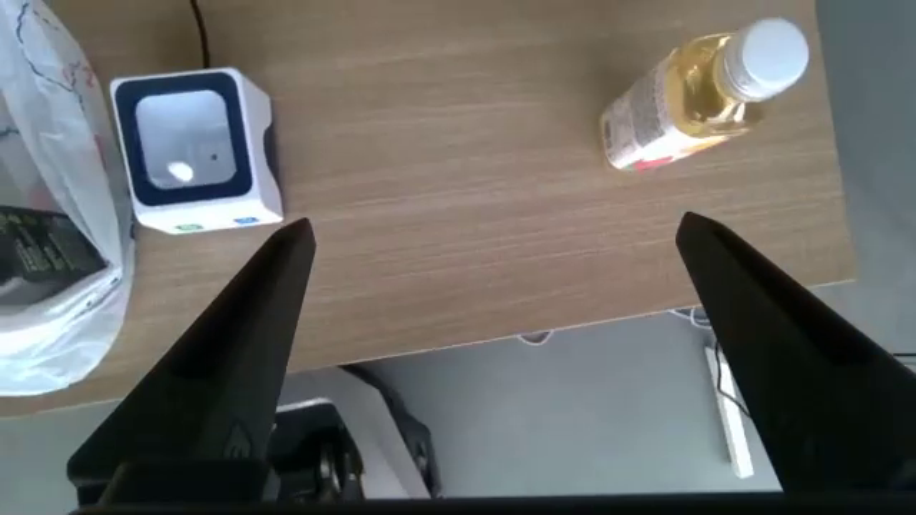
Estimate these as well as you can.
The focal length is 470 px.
Width-wise, the bottle at 703,93 comes in at 7 centimetres.
The scene depth at the scanner at 188,143 is 34 centimetres.
In camera coordinates, the bag at 42,143 has a depth of 32 centimetres.
The photo places the bottle at 703,93 at a depth of 28 centimetres.
